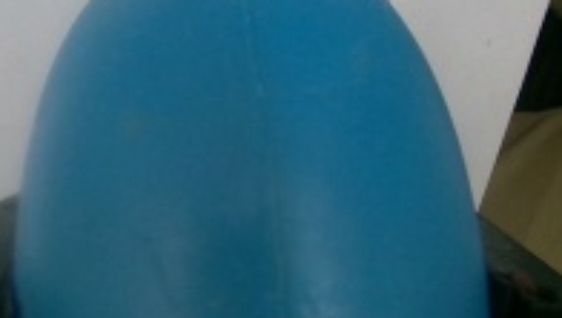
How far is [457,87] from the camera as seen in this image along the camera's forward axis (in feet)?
0.774

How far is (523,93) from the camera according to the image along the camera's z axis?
0.478 m

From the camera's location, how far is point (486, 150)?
243mm

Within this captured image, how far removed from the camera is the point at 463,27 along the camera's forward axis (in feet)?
0.759

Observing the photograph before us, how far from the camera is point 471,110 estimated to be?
0.783 feet

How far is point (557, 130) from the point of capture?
1.367 feet

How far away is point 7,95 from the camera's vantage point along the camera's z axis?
0.204 meters

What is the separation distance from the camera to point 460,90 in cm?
23.6

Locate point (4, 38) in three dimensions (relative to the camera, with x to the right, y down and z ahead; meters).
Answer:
(-0.093, -0.041, 0.200)

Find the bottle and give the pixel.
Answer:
(248, 193)
